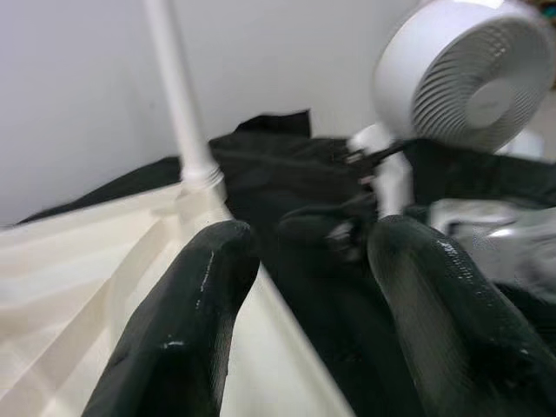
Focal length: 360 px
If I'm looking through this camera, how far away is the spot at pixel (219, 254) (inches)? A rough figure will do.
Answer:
Looks like 3 in.
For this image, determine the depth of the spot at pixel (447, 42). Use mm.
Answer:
508 mm.
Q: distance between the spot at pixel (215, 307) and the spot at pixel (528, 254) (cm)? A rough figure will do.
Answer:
~25 cm
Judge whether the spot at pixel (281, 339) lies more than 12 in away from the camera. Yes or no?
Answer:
no
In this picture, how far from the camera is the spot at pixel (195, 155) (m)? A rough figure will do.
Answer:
Roughly 0.45 m.
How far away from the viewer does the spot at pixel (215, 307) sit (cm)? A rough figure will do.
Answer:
That's 6 cm.
